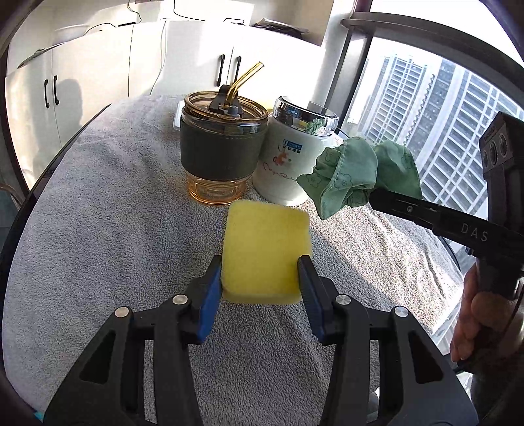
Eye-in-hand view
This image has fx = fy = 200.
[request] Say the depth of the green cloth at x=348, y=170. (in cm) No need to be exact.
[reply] Around 13 centimeters.
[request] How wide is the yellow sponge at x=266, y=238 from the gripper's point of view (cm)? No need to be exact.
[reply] Something like 4 centimeters.
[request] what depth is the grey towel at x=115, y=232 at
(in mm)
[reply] I'd say 168 millimeters.
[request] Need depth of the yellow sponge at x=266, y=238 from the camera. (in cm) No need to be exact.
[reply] Approximately 12 centimeters.
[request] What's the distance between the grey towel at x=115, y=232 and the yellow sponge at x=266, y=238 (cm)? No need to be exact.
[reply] 16 centimeters
